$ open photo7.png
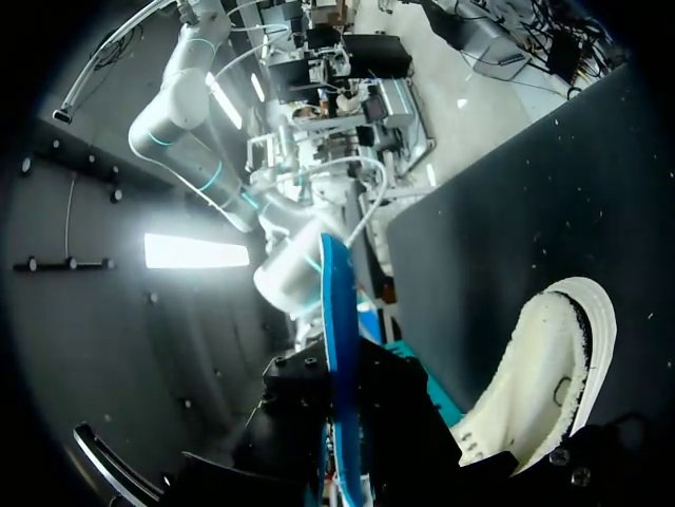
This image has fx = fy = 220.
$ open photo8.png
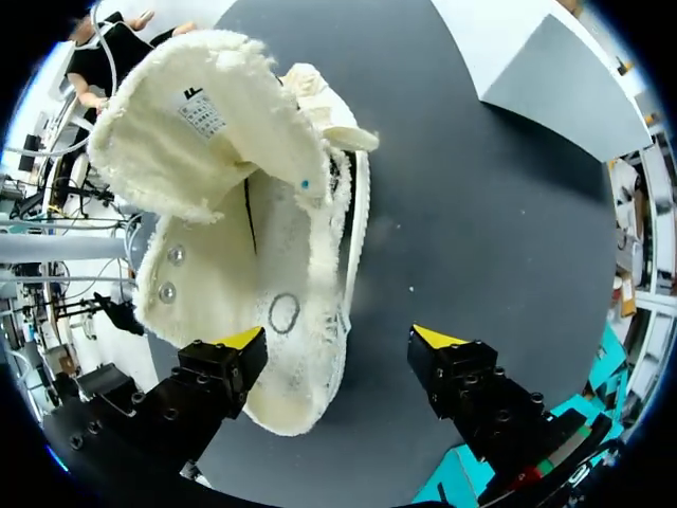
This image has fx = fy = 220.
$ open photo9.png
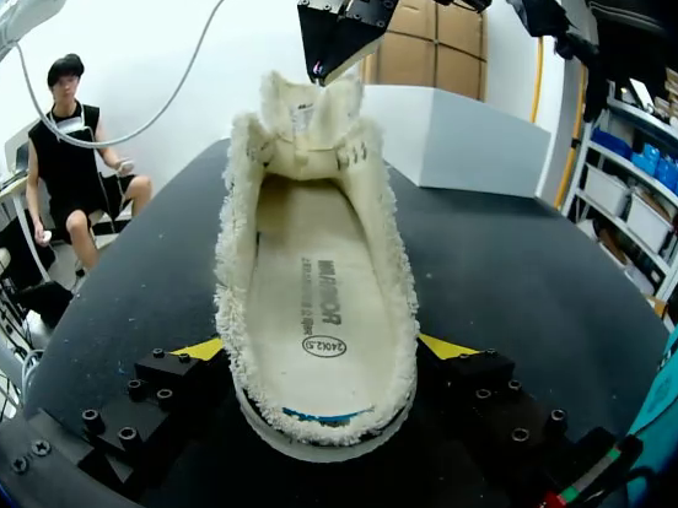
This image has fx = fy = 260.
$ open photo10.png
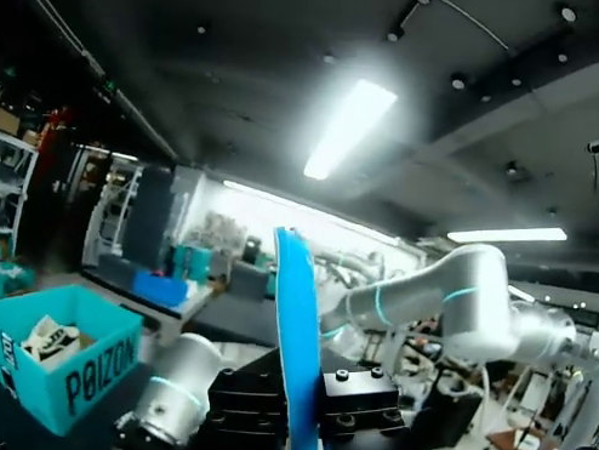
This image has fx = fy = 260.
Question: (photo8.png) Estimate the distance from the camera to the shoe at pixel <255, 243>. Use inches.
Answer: About 6.2 inches from the camera.

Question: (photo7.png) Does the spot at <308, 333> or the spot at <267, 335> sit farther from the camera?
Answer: The spot at <267, 335>, by depth.

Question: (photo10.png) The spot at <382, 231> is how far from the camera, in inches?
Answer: The camera is 195.7 inches from the spot at <382, 231>.

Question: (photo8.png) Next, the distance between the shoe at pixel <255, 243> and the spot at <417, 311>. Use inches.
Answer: Looks like 5.2 inches.

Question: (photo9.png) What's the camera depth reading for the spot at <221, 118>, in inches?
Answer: 48.0 inches, roughly.

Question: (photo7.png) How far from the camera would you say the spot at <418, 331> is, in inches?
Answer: That's 19.7 inches.

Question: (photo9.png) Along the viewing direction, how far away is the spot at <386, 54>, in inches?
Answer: Depth: 41.3 inches.

